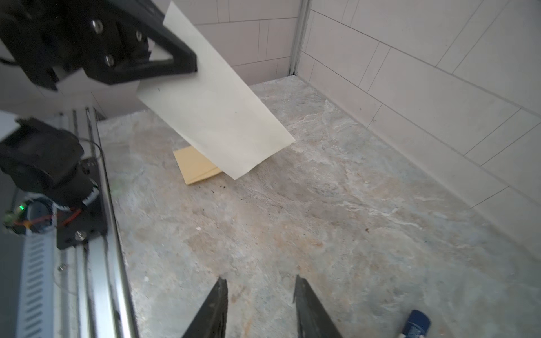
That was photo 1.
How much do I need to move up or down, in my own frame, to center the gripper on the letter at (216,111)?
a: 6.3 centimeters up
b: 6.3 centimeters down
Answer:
a
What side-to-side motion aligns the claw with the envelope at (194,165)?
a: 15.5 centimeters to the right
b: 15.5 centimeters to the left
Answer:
b
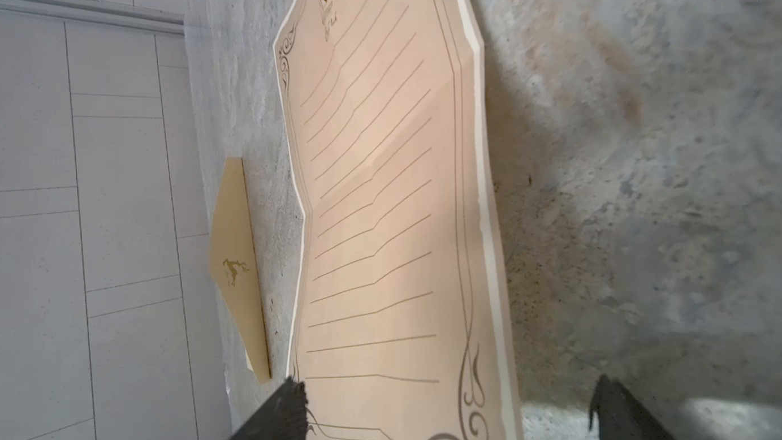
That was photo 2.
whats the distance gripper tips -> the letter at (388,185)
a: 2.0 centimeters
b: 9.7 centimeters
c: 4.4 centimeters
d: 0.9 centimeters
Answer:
b
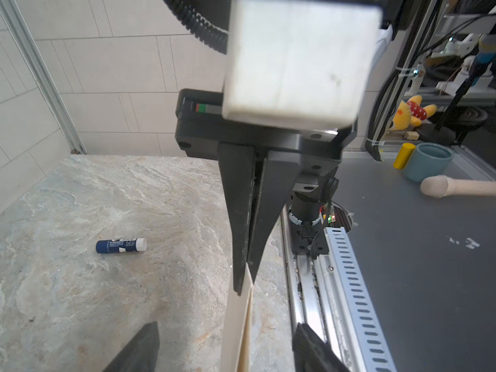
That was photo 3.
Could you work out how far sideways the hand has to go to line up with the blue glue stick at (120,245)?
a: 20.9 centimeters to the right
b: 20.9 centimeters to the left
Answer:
b
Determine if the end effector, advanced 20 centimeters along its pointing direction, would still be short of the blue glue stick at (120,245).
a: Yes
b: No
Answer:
a
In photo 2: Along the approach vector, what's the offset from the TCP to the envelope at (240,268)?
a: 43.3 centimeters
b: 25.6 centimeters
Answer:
b
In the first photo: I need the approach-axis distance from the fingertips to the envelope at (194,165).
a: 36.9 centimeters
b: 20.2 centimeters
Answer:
a
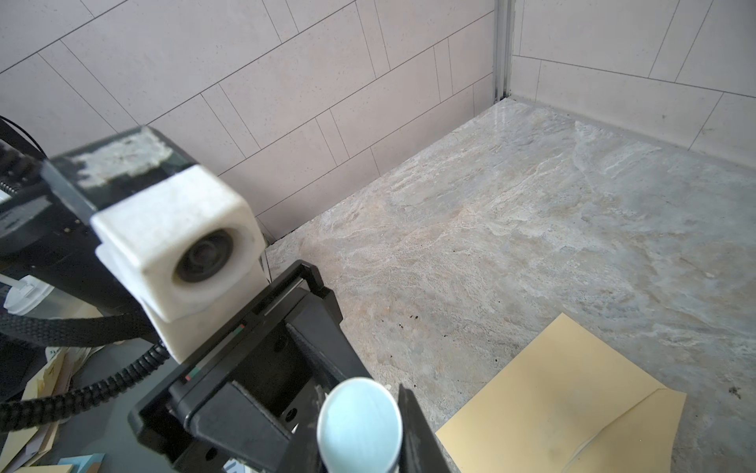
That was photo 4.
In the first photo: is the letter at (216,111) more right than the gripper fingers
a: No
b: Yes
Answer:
a
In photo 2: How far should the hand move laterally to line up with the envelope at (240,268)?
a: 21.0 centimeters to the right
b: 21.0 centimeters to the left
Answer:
b
